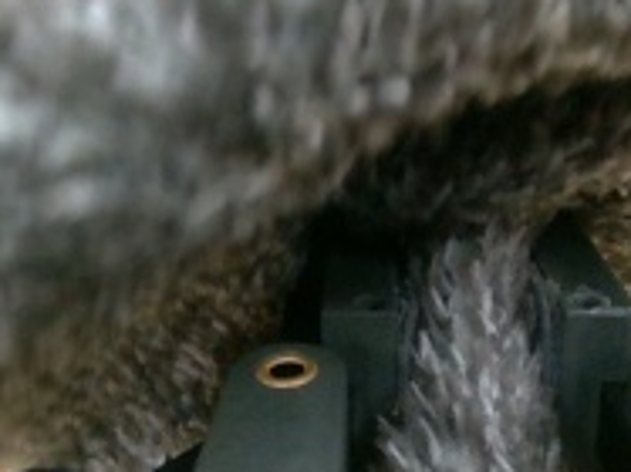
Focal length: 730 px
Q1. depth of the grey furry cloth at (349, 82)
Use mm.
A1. From where the picture was taken, the grey furry cloth at (349, 82) is about 55 mm away.

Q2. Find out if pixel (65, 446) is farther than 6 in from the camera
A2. no

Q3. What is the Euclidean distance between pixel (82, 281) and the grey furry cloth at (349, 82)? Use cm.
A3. From pixel (82, 281) to the grey furry cloth at (349, 82) it is 2.8 cm.

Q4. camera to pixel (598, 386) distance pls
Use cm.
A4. Pixel (598, 386) lies at roughly 7.4 cm from the camera.

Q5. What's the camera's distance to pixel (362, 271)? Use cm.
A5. The distance between the lens and pixel (362, 271) is 8.0 cm.

